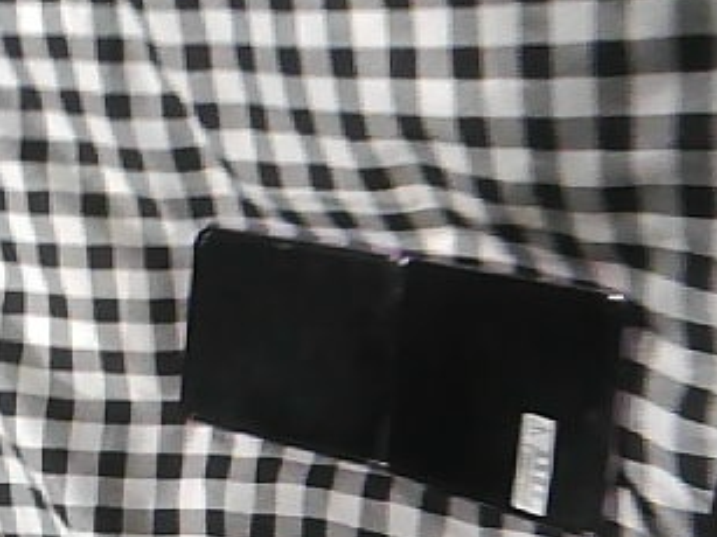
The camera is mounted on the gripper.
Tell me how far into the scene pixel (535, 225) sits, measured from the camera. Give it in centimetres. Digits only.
33

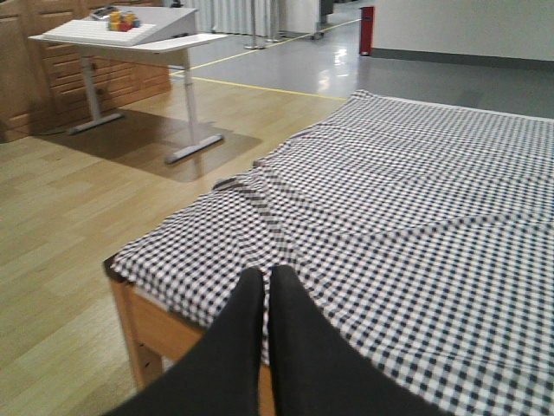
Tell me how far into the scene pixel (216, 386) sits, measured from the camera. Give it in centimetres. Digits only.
6

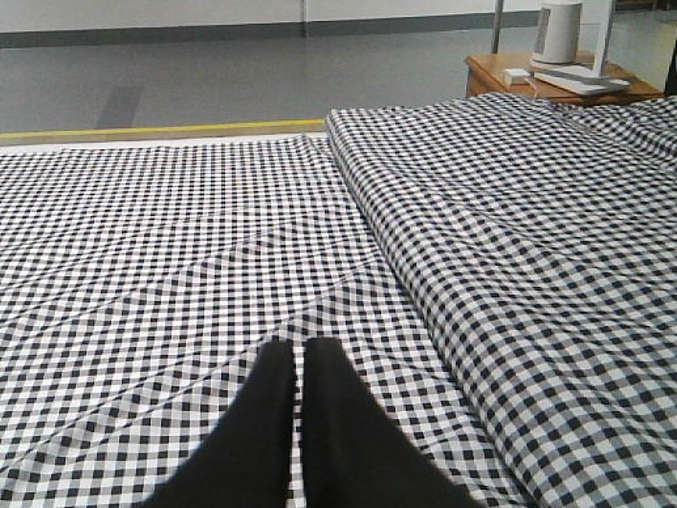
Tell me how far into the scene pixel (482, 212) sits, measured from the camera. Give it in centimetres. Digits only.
100

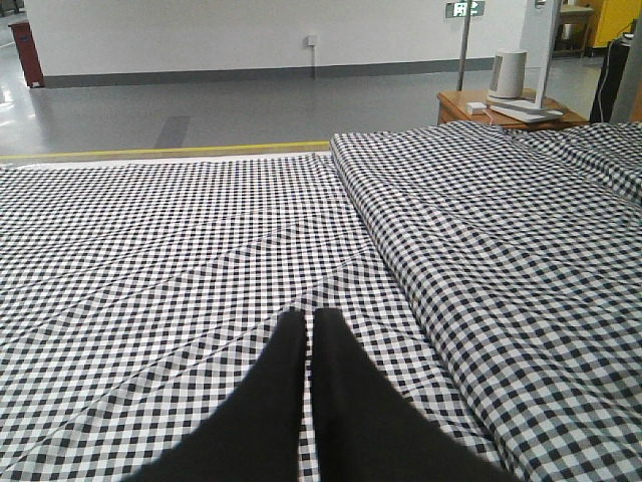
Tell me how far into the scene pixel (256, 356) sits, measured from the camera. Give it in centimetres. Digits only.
75

